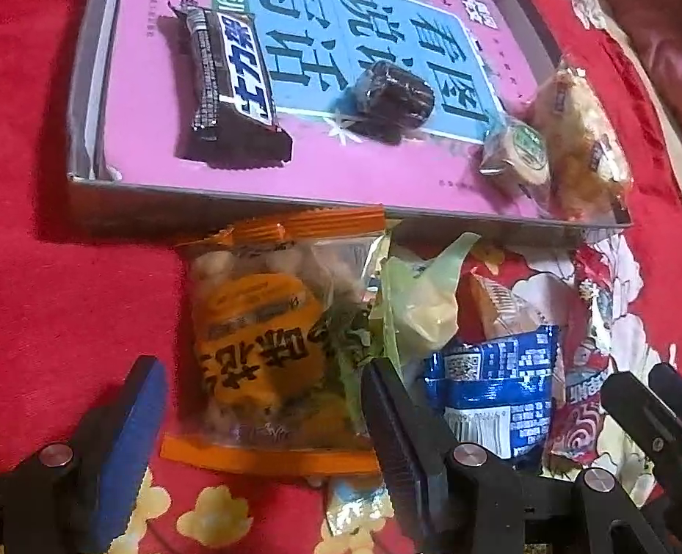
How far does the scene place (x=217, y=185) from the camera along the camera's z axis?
0.162 meters

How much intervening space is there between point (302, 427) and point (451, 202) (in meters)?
0.134

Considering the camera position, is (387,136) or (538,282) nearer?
(387,136)

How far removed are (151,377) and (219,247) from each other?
5.5 centimetres

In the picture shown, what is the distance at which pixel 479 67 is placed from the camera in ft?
0.884

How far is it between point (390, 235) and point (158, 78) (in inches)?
4.53

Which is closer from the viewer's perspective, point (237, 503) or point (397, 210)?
point (237, 503)

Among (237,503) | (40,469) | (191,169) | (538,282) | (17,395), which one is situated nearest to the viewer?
(40,469)

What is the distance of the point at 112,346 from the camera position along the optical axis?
0.419 ft

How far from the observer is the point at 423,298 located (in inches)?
6.22

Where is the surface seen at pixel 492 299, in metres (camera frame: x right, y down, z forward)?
(0.066, 0.010, 0.190)

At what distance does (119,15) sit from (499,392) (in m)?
0.231

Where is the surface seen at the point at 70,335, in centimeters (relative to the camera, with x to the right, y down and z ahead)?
(-8.2, 1.9, 12.1)

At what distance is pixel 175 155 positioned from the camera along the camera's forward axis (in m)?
0.156

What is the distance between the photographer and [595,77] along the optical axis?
1.208 ft

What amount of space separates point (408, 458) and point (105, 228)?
0.385ft

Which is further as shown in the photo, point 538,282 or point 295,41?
point 538,282

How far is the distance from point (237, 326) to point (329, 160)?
9.2cm

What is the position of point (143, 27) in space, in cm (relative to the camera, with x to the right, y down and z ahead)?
(-8.5, -11.2, 16.6)

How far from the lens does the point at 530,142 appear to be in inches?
8.85

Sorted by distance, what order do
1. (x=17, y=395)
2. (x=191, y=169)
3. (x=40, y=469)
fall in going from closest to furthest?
1. (x=40, y=469)
2. (x=17, y=395)
3. (x=191, y=169)

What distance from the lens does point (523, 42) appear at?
0.304 m

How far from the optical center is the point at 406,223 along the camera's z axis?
0.171 m
